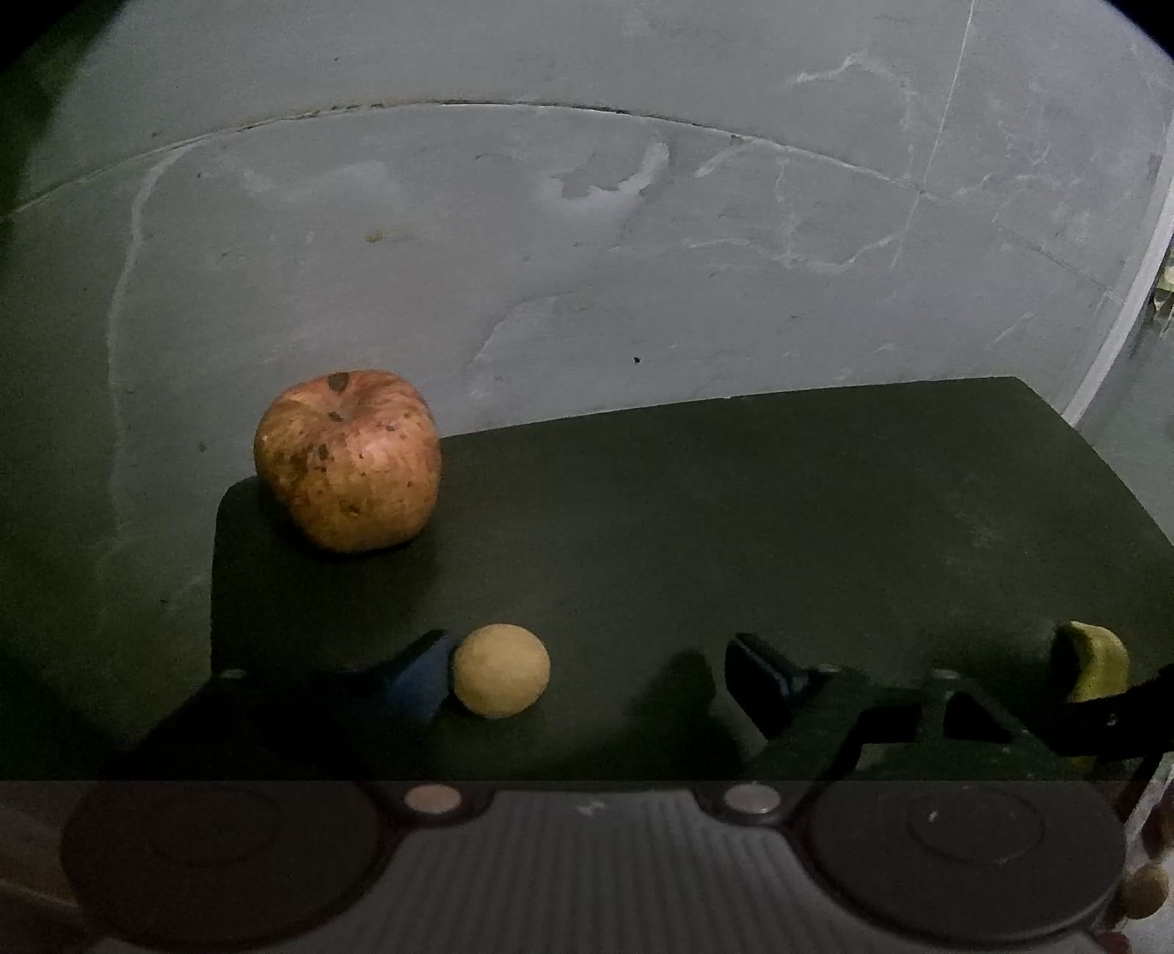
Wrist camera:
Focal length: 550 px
Looking at the red speckled apple at (349, 461) and the dark mat at (734, 528), the camera sits closer to the red speckled apple.
The real width of the small round yellow fruit at (501, 670) is roughly 1 inch.
In camera coordinates, the small round yellow fruit at (501, 670) has a depth of 5 inches.
